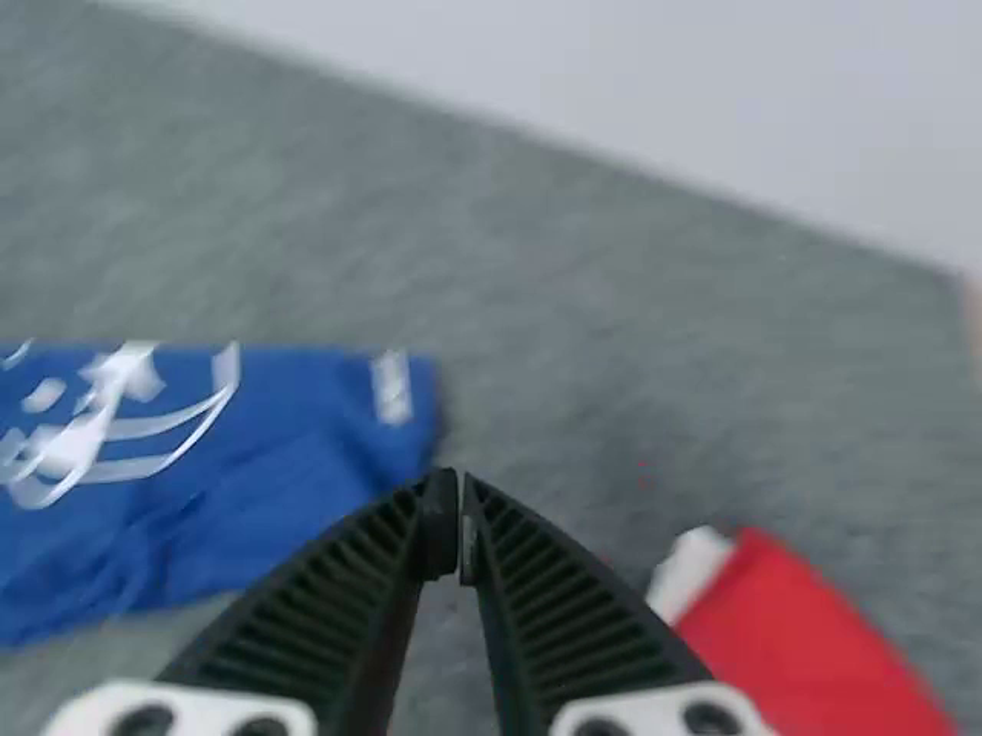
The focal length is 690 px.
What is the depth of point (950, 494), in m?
0.468
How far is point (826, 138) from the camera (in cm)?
46.6
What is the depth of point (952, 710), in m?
0.405
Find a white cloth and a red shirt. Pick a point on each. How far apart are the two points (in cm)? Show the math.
White cloth: at (691, 568), depth ~ 34.5 cm
Red shirt: at (798, 643), depth ~ 31.8 cm
Difference in the image plane ~ 4.9 cm
Depth difference = 34.5 - 31.8 = 2.7 cm
Straight-line distance = sqrt(difference in the image plane**2 + depth difference**2) = sqrt(4.9**2 + 2.7**2) = 5.6 cm
